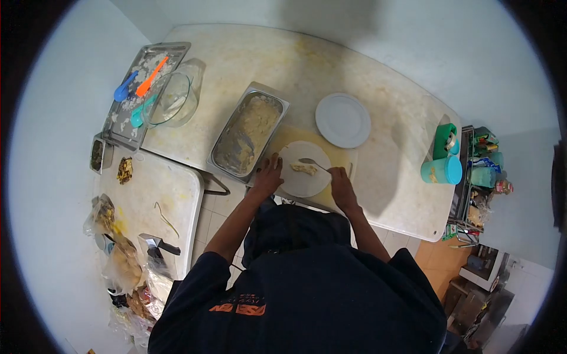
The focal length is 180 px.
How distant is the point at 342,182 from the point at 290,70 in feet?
1.651

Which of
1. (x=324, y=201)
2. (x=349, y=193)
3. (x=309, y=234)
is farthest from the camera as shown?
(x=324, y=201)

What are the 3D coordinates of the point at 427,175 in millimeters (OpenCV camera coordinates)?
(646, -42, 660)

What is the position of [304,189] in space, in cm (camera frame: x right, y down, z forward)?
(6.1, 1.7, 65.4)

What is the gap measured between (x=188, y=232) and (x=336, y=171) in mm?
620

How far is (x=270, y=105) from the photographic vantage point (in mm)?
658

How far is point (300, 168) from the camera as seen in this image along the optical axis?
0.658 metres

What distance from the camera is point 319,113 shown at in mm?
645

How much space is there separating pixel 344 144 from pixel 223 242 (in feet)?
1.780

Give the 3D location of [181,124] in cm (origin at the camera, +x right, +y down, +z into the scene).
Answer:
(-43.5, -24.6, 62.5)

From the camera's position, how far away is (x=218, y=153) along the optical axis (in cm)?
62.1

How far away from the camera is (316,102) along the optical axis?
656 mm

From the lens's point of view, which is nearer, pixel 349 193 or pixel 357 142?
pixel 349 193

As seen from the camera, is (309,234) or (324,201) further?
(324,201)

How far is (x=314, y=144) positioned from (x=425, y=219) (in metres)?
0.639

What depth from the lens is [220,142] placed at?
61.4cm

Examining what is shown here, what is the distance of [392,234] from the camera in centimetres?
147.7

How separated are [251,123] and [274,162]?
0.187 metres

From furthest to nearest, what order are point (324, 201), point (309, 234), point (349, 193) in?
point (324, 201)
point (349, 193)
point (309, 234)

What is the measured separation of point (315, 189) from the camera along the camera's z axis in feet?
2.121

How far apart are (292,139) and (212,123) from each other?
1.092 ft

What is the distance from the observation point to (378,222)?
0.670 metres
